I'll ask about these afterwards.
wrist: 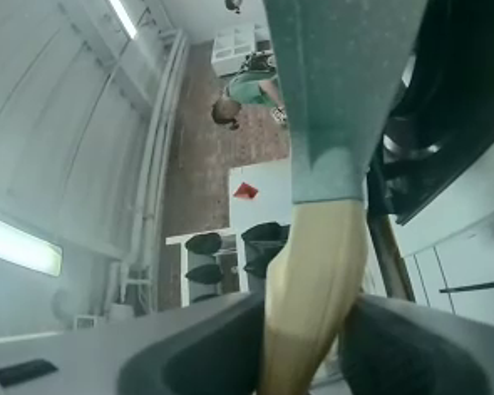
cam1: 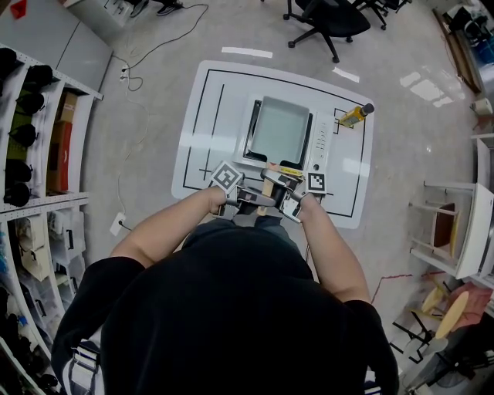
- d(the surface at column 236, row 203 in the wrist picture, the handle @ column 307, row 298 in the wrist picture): 1.80 m
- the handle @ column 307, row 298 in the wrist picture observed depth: 0.08 m
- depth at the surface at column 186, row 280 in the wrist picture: 1.68 m
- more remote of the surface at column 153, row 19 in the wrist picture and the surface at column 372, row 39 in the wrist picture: the surface at column 153, row 19 in the wrist picture
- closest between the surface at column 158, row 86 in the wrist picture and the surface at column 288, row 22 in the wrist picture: the surface at column 288, row 22 in the wrist picture
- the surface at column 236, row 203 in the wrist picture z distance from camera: 1.88 m
